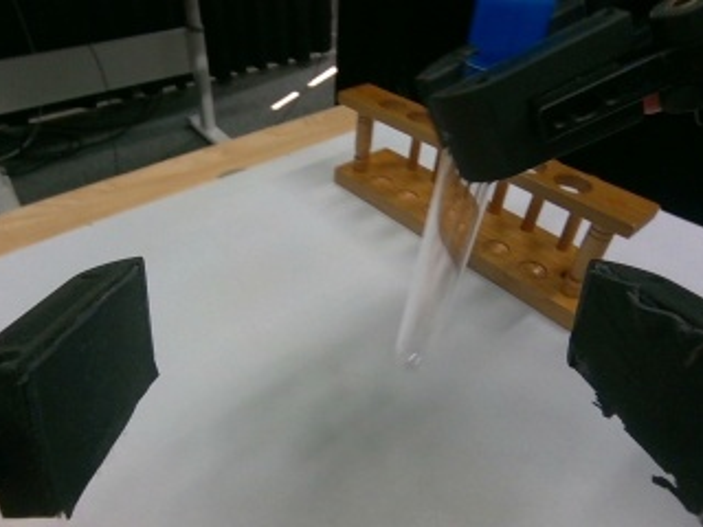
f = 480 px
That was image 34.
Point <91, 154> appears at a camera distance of 169.8 cm.
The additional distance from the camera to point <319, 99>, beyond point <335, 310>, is 189.2 cm.
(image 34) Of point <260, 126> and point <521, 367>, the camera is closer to point <521, 367>.
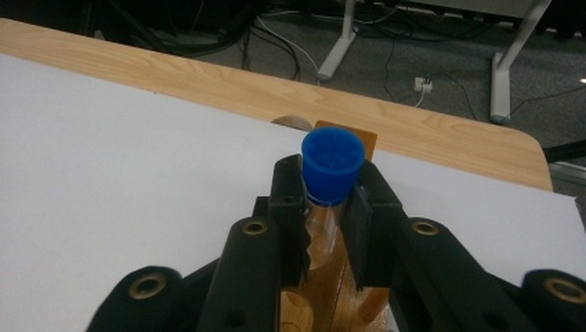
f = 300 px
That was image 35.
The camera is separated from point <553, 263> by 20.7 cm.
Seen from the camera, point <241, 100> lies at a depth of 35.1 cm.
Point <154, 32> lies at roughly 144.2 cm from the camera.
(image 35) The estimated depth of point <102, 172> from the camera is 25.9 cm.
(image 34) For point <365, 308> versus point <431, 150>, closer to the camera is point <365, 308>.
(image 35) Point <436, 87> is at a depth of 136.4 cm.
